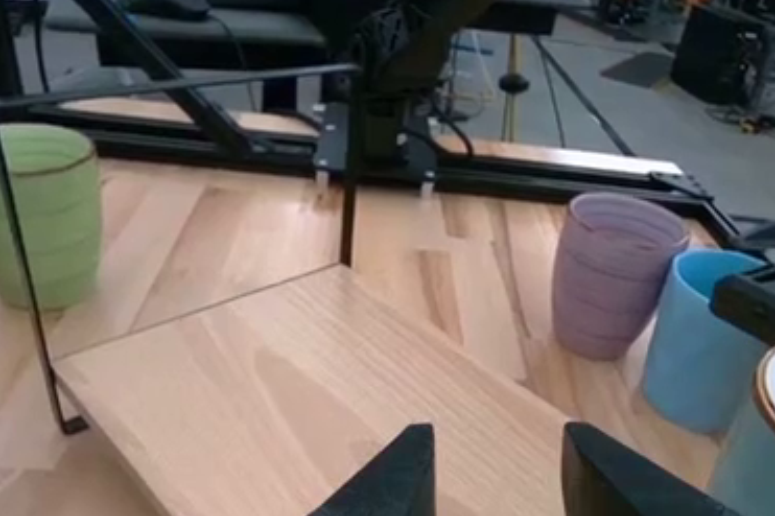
The estimated width of the lilac ribbed mug @ (621, 243) is 7.5 centimetres.
